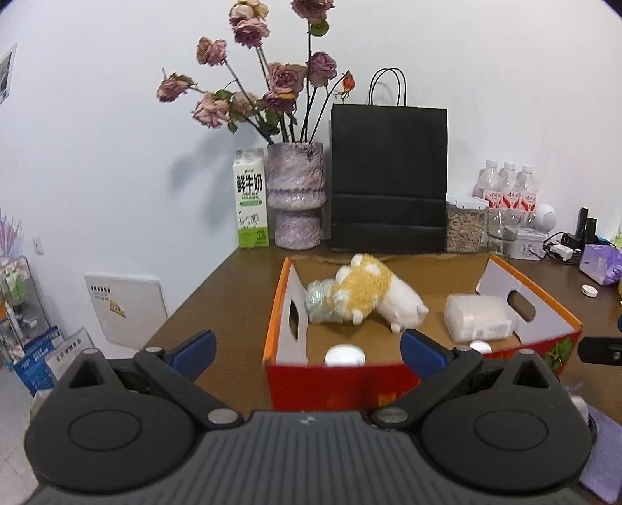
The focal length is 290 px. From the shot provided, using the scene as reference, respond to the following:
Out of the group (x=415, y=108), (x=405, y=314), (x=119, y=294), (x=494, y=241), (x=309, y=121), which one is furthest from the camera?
(x=119, y=294)

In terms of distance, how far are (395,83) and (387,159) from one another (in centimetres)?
23.1

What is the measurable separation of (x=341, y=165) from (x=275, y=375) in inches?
19.45

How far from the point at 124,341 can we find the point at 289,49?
1232 mm

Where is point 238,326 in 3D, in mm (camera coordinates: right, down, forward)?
(-96, 92, 385)

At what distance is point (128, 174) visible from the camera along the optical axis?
2.554 ft

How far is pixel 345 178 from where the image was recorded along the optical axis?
605mm

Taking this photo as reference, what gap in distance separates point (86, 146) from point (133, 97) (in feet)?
0.905

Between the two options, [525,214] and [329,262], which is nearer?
[329,262]

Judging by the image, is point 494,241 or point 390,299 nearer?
point 390,299

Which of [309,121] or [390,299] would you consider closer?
[390,299]

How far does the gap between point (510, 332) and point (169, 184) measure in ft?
2.894

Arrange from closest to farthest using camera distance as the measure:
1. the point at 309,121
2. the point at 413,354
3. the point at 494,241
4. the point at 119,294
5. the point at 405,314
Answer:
the point at 413,354
the point at 405,314
the point at 494,241
the point at 309,121
the point at 119,294

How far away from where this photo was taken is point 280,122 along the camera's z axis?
1.911 ft

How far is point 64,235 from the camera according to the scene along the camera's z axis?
2.967 feet

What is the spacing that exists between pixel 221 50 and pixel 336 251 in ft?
1.661

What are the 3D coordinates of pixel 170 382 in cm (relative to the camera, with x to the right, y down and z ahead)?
(-4.0, 3.5, 7.2)

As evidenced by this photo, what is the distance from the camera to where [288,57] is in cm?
60.9

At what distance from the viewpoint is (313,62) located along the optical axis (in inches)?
17.97

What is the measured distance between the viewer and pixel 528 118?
1.842 ft

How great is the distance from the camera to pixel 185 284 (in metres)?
0.888

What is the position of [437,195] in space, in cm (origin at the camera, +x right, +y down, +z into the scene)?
(28.0, -14.0, 57.9)

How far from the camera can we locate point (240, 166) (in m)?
0.631
